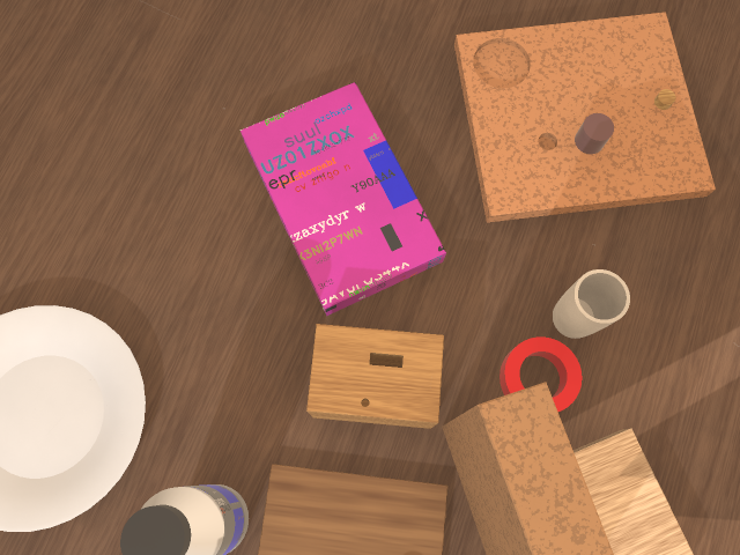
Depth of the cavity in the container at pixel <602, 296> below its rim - 2 inches
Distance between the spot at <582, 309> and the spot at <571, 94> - 7 inches
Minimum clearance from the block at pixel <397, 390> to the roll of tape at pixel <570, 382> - 2 inches
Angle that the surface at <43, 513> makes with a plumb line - 66°
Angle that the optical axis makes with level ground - 74°
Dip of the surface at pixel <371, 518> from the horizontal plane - 0°
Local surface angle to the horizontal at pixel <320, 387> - 0°
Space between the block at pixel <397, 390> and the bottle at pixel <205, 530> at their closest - 3 inches
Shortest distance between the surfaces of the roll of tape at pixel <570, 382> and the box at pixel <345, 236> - 3 inches
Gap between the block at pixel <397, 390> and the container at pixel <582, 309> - 3 inches
